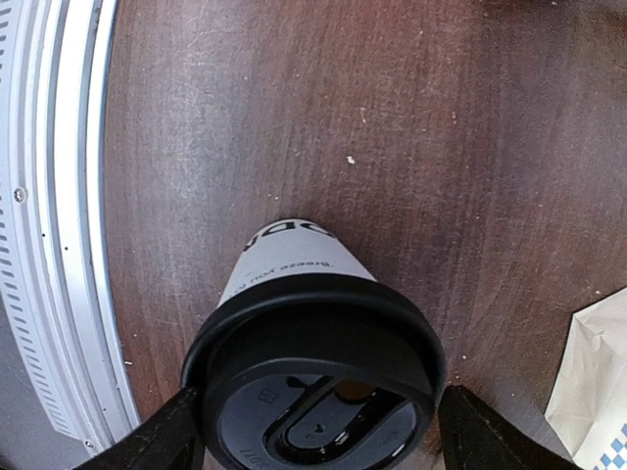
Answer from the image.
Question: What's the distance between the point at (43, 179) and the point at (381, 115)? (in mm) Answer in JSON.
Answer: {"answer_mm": 229}

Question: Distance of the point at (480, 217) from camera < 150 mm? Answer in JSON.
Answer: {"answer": false}

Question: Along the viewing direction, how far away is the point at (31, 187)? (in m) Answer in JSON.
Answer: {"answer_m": 0.174}

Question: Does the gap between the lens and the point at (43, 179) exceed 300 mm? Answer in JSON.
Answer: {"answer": false}

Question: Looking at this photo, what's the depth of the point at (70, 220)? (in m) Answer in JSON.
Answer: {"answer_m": 0.185}

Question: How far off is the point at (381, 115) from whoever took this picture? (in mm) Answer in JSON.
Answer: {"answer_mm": 179}

